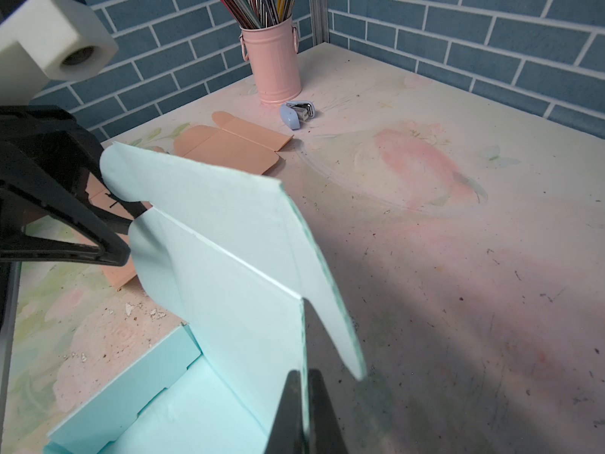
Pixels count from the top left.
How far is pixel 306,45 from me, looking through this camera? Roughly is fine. Approx. 73 cm.
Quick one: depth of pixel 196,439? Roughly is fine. Approx. 19 cm.
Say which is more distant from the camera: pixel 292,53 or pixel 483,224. Pixel 292,53.
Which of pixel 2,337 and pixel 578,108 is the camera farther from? Pixel 578,108.
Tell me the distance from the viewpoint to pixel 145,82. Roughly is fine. Approx. 57 cm.
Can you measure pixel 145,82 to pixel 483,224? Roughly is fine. Approx. 68 cm.
